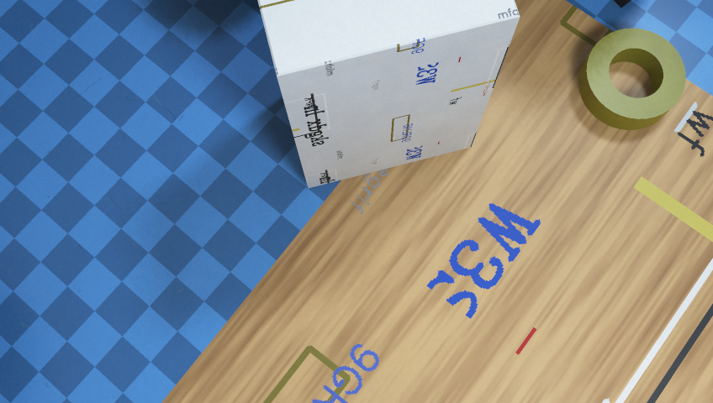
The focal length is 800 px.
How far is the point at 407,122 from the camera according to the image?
0.411 meters

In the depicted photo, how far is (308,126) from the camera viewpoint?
0.380 m

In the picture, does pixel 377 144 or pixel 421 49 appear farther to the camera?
pixel 377 144

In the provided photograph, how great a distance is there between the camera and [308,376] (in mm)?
450

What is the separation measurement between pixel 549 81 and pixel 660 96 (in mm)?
65

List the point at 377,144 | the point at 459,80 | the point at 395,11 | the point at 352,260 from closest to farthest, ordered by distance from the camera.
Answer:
1. the point at 395,11
2. the point at 459,80
3. the point at 377,144
4. the point at 352,260

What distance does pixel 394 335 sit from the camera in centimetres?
45.5

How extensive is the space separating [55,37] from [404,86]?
263 millimetres

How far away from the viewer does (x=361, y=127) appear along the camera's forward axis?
1.310ft

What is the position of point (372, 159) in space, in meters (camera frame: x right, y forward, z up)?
(0.009, 0.455, 0.024)

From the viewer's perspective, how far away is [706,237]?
46.6cm

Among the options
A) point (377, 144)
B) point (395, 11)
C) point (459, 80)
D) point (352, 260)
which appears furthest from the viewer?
point (352, 260)

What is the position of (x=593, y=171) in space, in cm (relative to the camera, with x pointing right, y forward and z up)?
(14.2, 47.8, 1.8)

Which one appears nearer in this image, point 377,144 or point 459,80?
point 459,80

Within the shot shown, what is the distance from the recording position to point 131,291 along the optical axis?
1.523ft

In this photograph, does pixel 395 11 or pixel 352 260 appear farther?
pixel 352 260

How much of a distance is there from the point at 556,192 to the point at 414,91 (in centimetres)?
14.6

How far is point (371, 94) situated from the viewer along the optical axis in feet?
1.186

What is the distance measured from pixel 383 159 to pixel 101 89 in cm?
18.4

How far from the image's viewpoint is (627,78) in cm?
49.3

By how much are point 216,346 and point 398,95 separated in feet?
0.608

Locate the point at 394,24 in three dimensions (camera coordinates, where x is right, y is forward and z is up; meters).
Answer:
(0.015, 0.322, 0.071)

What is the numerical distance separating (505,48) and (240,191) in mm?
196
